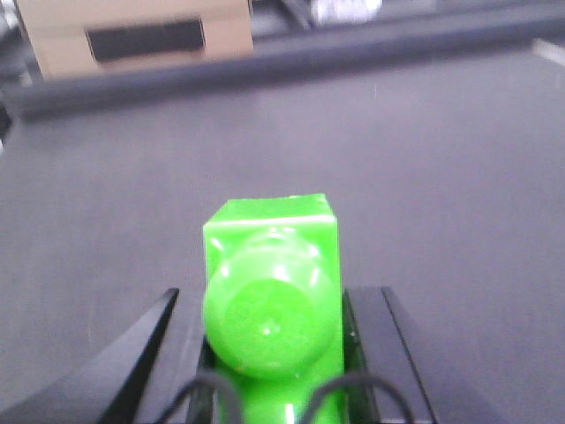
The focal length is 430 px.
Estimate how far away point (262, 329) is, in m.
0.094
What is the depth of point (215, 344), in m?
0.097
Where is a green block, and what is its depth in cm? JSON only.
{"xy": [274, 293], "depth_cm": 9.4}
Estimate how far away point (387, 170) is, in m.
0.721
